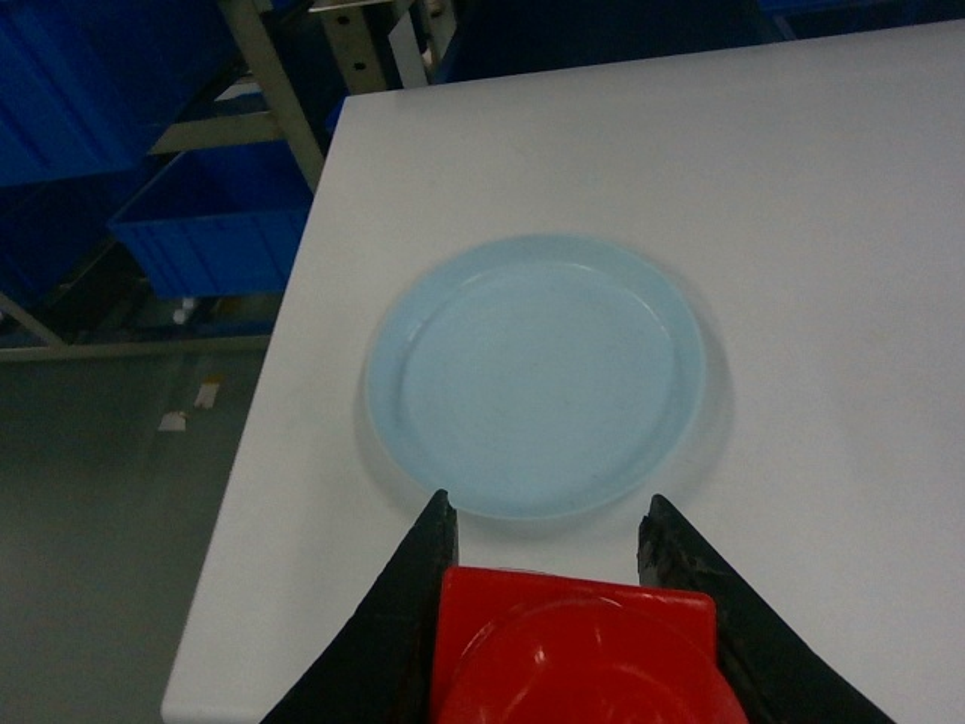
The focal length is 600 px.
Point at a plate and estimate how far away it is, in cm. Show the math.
Position in the image: (536, 370)
Opposite edges: (367, 377), (703, 377)
Apparent size = 703 - 367 = 336 px
Actual size: about 18.3 cm
Distance = focal length * actual size / apparent size = 600 * 18.3 / 336 = 32.7 cm
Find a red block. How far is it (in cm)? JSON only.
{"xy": [582, 650], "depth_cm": 6.2}
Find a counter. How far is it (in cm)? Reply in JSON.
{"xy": [845, 198], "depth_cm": 38.2}
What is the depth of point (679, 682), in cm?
5.9
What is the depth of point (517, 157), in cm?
45.6
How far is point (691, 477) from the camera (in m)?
0.29
